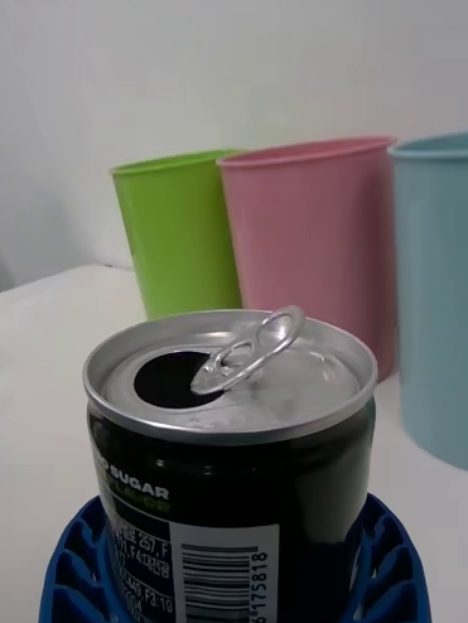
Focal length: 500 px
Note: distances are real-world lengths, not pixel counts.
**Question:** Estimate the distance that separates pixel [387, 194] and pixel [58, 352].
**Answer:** 49.0 centimeters

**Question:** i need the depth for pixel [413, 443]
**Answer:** 40.2 centimeters

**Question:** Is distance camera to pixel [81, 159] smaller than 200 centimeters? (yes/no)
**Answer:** Yes

